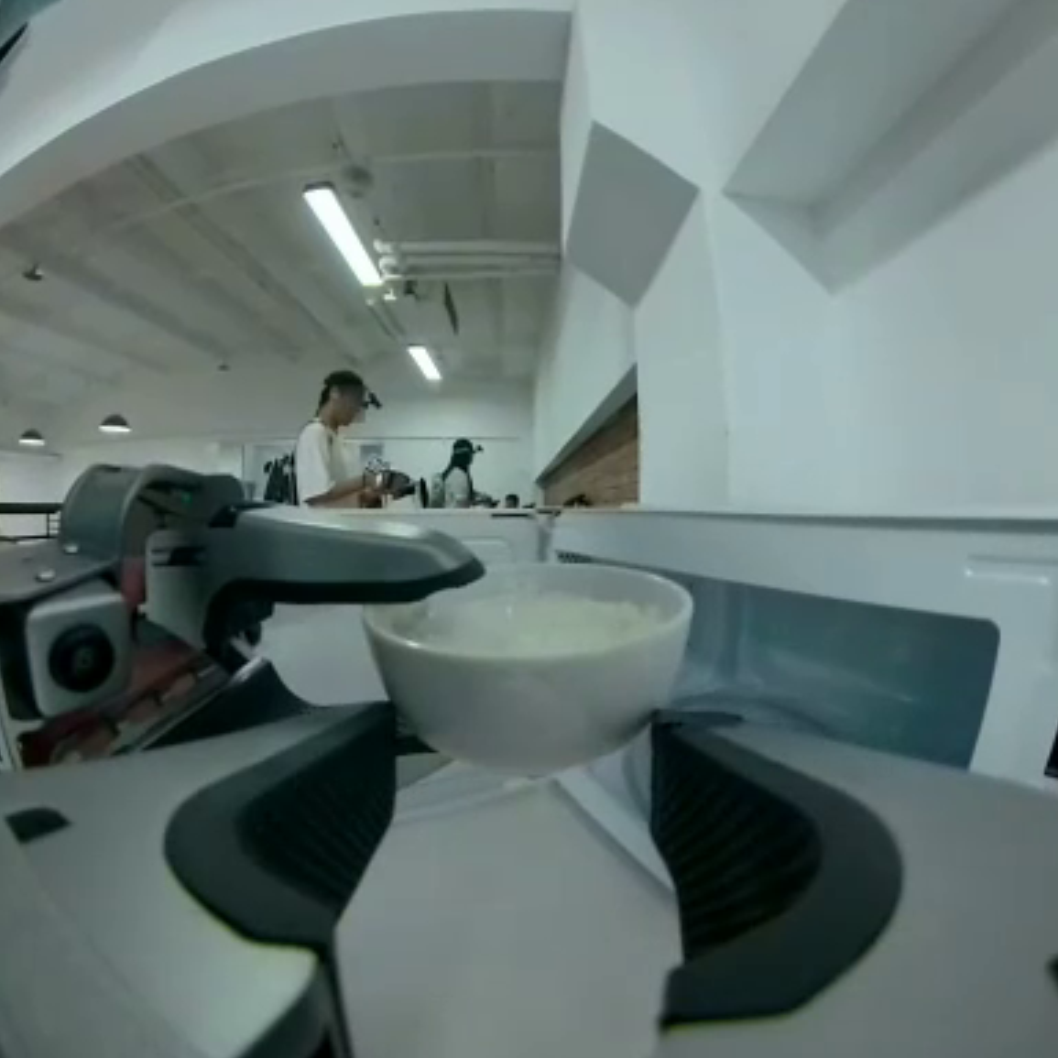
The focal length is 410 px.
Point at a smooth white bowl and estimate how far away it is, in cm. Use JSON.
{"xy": [537, 715], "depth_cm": 8.3}
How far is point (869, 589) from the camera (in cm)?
12.3
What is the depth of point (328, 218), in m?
2.07
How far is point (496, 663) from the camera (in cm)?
8.1
